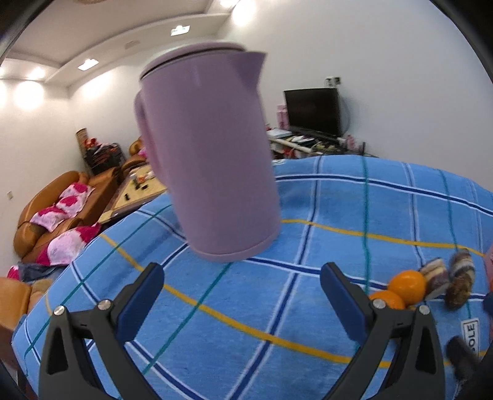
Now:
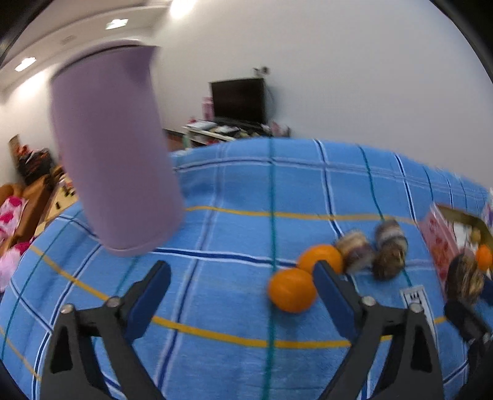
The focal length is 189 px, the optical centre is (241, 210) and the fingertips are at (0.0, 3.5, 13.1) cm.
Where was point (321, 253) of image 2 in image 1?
[408, 278]
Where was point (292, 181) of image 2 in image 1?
[383, 203]
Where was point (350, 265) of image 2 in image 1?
[431, 292]
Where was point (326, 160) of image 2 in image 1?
[413, 184]
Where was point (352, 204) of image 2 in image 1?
[433, 231]
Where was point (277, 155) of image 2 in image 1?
[369, 174]
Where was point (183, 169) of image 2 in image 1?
[278, 179]
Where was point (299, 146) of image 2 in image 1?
[388, 167]
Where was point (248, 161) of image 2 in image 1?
[342, 178]
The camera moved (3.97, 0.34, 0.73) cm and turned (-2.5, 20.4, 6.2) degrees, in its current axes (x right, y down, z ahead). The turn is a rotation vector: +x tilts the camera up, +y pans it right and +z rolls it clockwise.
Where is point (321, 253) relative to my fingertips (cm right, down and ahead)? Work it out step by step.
In image 1: (408, 278)
Lens distortion: too large to triangulate
Depth by eye ≈ 15.1 cm
Right of the camera ≈ 7.0 cm
Down from the camera ≈ 3.7 cm
From the fingertips = (right, down, depth) - fingertips = (7.0, 3.7, 15.1) - (0.0, 3.5, 13.1) = (7.0, 0.2, 2.0) cm
Between the fingers? no
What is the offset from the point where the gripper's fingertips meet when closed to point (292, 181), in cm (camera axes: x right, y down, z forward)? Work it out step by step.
In image 1: (383, 203)
Lens distortion: too large to triangulate
Depth by eye ≈ 25.1 cm
Right of the camera ≈ 7.1 cm
Down from the camera ≈ -4.0 cm
From the fingertips = (right, down, depth) - fingertips = (7.1, -4.0, 25.1) - (0.0, 3.5, 13.1) = (7.1, -7.5, 12.0) cm
Between the fingers? no
